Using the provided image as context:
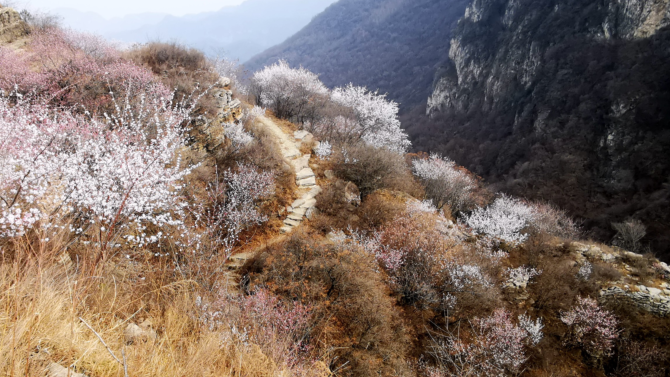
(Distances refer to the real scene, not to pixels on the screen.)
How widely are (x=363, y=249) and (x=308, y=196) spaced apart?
3597 mm

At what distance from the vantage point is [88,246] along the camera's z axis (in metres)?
4.90

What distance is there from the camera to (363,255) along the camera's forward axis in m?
11.0

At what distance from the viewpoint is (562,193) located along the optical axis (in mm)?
44921

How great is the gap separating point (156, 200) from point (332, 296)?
4.92m

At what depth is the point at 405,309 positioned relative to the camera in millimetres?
12292

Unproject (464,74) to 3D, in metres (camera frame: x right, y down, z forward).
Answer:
(19.91, -18.74, 70.42)

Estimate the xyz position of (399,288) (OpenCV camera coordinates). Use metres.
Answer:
(1.77, 3.14, 12.43)

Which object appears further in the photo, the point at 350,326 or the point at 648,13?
the point at 648,13

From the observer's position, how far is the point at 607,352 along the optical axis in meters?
14.9

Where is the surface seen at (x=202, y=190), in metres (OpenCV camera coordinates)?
(-4.11, 0.08, 10.92)

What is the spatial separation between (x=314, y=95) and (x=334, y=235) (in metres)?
14.9

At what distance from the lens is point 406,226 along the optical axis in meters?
13.5

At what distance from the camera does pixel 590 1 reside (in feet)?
199

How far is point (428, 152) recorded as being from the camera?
54831 mm

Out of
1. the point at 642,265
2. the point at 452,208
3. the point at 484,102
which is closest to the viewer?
the point at 642,265

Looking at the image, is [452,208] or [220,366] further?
[452,208]

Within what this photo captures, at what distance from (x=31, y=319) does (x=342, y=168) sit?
47.2 ft

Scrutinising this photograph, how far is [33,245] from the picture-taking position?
4.07 metres

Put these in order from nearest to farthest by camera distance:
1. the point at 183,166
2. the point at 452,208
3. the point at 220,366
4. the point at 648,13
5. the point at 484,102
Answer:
1. the point at 220,366
2. the point at 183,166
3. the point at 452,208
4. the point at 648,13
5. the point at 484,102

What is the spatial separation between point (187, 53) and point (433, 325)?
13781 mm

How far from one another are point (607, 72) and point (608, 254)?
142ft
